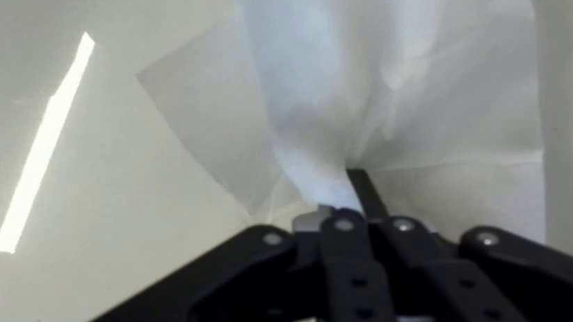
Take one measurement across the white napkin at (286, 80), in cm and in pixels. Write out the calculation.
Actual span ≈ 13.1 cm
Opposite edges: (146, 89), (536, 66)
Span in the image = √((536 − 146)² + (89 − 66)²) = 391 px
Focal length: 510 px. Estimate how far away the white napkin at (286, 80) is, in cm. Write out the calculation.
Depth = focal length × actual span / span in the image = 510 × 13.1 / 391 = 17.1 cm
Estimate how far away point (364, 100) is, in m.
0.163
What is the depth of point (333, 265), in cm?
10.3
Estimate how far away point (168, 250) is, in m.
0.201
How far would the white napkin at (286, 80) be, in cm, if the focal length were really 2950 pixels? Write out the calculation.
Depth = focal length × actual span / span in the image = 2950 × 13.1 / 391 = 98.8 cm
